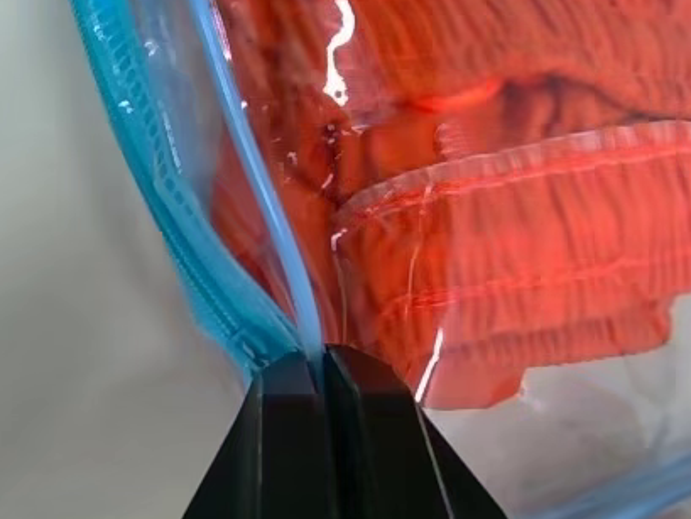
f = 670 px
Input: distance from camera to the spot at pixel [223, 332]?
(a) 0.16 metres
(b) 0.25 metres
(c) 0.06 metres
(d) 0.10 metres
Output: d
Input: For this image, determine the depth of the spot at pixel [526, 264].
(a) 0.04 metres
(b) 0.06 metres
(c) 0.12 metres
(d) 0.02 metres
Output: c
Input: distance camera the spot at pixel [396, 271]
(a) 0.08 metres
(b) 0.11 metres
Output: b
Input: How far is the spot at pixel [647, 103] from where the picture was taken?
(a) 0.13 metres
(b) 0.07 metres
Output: a
